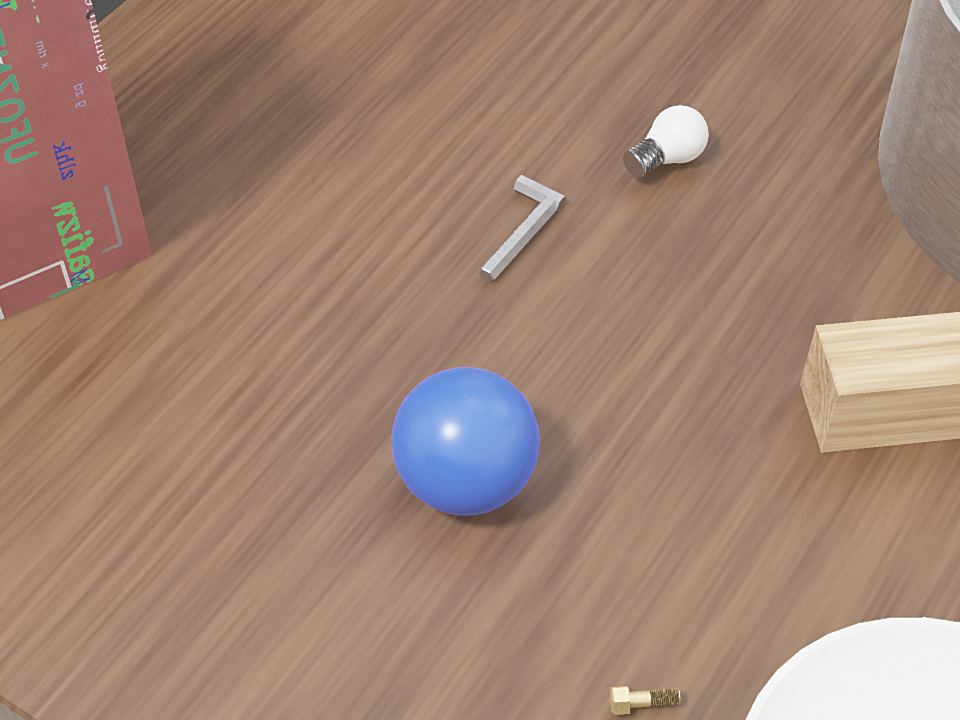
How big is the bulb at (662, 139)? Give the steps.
Real span ≈ 3.9 cm
Endpoints: (625, 152), (706, 125)
Span in pixels = sqrt((706 - 625)^2 + (152 - 125)^2) = 85 px
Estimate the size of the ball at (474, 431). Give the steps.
Real span ≈ 5.5 cm
Endpoints: (413, 493), (517, 389)
Span in pixels = sqrt((517 - 413)^2 + (493 - 389)^2) = 147 px
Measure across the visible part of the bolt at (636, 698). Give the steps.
Real span ≈ 2.6 cm
Endpoints: (610, 701), (679, 694)
Span in pixels = sqrt((679 - 610)^2 + (701 - 694)^2) = 69 px
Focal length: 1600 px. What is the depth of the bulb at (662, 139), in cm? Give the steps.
Distance from the camera = focal length * real span / span in pixels = 1600 * 3.9 / 85 = 73.4 cm
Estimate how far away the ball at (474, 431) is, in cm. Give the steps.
Distance from the camera = focal length * real span / span in pixels = 1600 * 5.5 / 147 = 59.9 cm
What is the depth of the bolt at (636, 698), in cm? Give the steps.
Distance from the camera = focal length * real span / span in pixels = 1600 * 2.6 / 69 = 60.3 cm
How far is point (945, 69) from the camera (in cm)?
64.7
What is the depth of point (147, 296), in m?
0.694
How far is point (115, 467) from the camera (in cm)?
64.0
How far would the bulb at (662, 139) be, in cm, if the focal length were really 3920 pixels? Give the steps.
Distance from the camera = focal length * real span / span in pixels = 3920 * 3.9 / 85 = 179.9 cm
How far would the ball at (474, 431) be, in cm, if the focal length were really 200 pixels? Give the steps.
Distance from the camera = focal length * real span / span in pixels = 200 * 5.5 / 147 = 7.5 cm
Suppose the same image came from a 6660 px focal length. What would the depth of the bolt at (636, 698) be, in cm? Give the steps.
Distance from the camera = focal length * real span / span in pixels = 6660 * 2.6 / 69 = 251.0 cm
